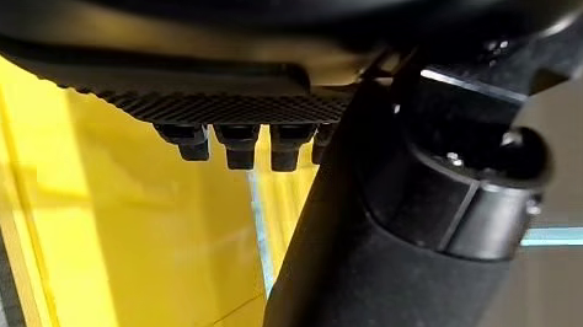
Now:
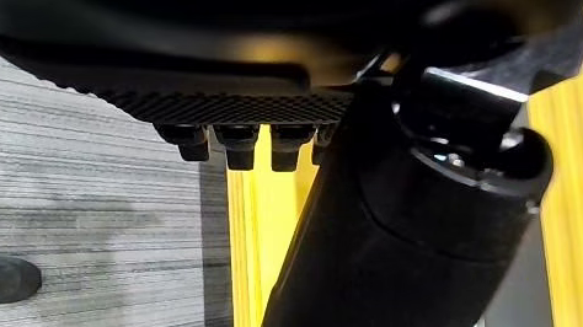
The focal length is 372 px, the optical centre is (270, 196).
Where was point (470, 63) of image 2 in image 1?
on the gripper
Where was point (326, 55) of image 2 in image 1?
on the gripper
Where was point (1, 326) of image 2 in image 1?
out of view
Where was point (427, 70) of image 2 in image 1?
on the gripper
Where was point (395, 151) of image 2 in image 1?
on the gripper
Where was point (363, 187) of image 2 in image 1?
on the gripper
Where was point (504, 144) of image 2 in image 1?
on the gripper
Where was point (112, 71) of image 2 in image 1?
on the gripper
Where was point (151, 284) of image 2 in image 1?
out of view
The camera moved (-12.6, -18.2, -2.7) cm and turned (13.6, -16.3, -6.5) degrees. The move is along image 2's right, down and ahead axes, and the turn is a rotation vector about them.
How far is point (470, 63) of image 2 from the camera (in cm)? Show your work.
Match in image 1: it moves with the camera, so can't triangulate
Depth ~ 5.2 cm
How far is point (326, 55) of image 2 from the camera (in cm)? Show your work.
Match in image 1: it moves with the camera, so can't triangulate
Depth ~ 5.1 cm
